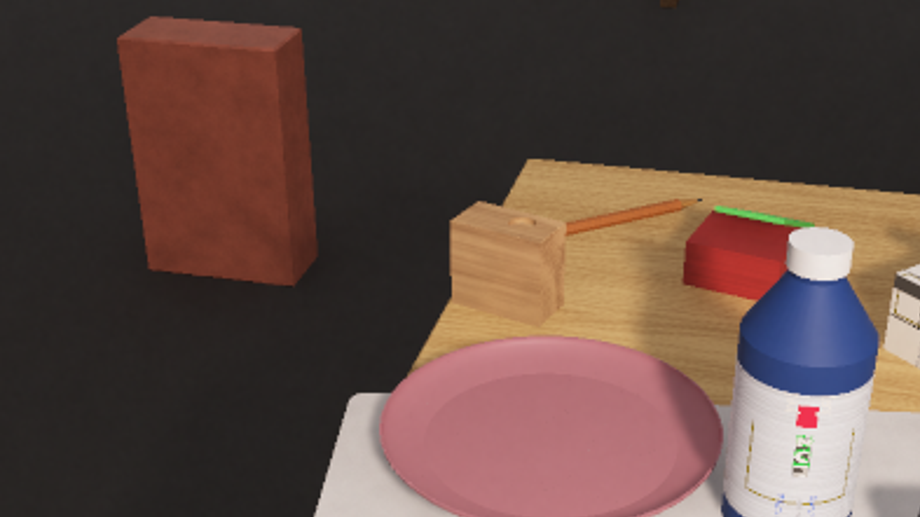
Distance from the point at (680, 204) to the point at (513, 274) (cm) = 21 cm
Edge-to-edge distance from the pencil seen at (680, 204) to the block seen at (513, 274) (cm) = 7 cm
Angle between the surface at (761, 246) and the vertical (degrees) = 88 degrees
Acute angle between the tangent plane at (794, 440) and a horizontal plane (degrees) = 90 degrees
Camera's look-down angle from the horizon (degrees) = 27 degrees
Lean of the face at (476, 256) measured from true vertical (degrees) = 0 degrees
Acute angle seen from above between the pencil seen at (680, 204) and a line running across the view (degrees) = 25 degrees
